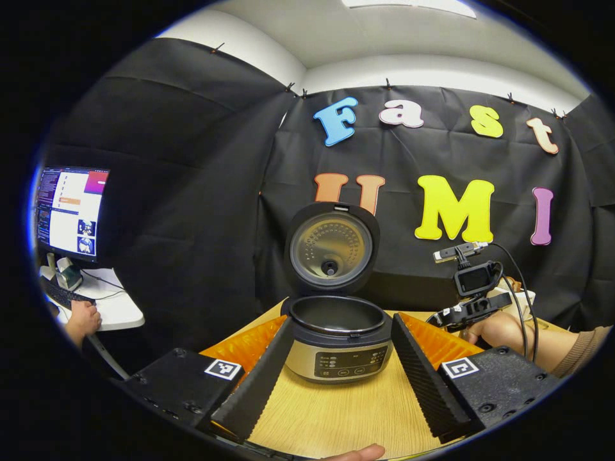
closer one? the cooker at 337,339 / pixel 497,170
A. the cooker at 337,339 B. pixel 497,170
A. the cooker at 337,339
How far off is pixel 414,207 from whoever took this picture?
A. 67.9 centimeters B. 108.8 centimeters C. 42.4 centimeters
A. 67.9 centimeters
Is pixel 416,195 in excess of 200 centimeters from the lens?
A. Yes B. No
B. No
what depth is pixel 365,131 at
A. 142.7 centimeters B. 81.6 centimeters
B. 81.6 centimeters
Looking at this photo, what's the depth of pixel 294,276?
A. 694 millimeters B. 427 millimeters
B. 427 millimeters
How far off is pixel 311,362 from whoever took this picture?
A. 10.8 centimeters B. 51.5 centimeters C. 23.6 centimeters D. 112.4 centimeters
C. 23.6 centimeters
